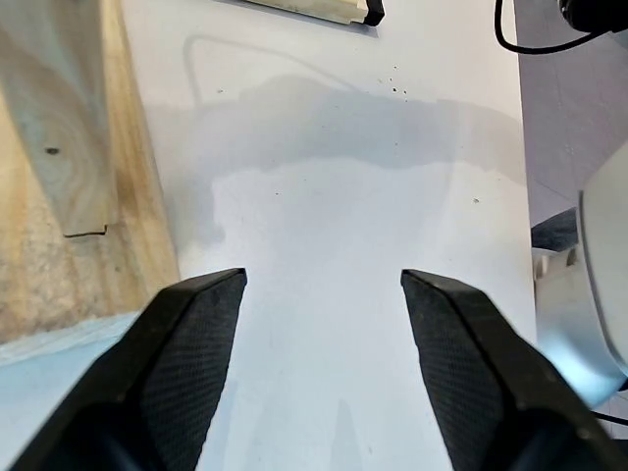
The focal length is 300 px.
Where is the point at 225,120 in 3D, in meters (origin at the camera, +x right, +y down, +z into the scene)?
(-0.061, -0.087, 0.190)

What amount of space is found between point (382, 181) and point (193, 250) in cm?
13.3

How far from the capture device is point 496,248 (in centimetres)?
21.7

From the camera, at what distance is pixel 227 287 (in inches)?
3.42

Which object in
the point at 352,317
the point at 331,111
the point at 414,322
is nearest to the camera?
the point at 414,322

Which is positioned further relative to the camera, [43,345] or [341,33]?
[341,33]

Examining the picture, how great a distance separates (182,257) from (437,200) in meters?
0.175

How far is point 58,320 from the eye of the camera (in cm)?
10.8

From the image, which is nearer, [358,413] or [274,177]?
[358,413]

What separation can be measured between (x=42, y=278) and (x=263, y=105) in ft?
0.530

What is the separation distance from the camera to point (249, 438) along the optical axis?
0.121 meters

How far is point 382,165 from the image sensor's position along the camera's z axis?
216 mm

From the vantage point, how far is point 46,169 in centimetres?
9.0

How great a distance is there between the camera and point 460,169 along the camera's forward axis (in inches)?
9.50

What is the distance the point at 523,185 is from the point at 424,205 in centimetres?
11.6

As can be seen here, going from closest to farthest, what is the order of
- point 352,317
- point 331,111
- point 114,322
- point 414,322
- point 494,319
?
point 494,319 < point 414,322 < point 114,322 < point 352,317 < point 331,111

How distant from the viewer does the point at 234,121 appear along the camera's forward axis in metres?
0.192

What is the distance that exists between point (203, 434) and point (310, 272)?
0.098 meters

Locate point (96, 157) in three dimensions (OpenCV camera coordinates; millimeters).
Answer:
(-70, -31, 94)

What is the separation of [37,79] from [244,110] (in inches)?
5.51

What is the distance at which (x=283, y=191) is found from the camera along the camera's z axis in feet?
0.591

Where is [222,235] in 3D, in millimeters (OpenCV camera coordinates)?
(-51, -11, 156)

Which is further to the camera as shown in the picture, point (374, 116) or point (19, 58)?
point (374, 116)
